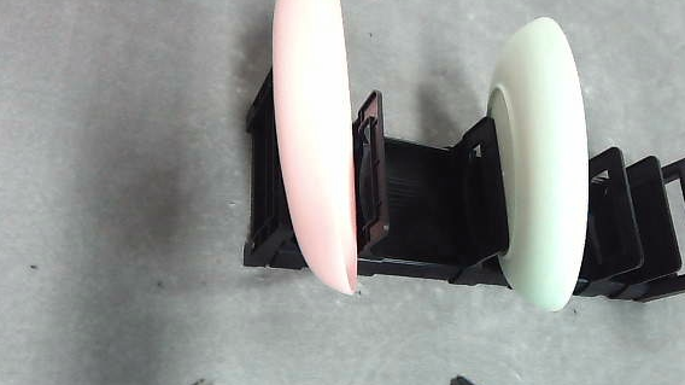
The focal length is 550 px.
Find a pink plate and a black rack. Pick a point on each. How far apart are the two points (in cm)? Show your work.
Pink plate: at (312, 104), depth: about 24.0 cm
Black rack: at (431, 203), depth: about 45.3 cm
Difference across the image: about 9.3 cm
Depth difference = 45.3 - 24.0 = 21.3 cm
Total distance = sqrt(difference across the image^2 + depth difference^2) = sqrt(9.3^2 + 21.3^2) = 23.2 cm
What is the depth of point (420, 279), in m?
0.43
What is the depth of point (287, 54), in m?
0.24
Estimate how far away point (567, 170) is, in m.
0.30
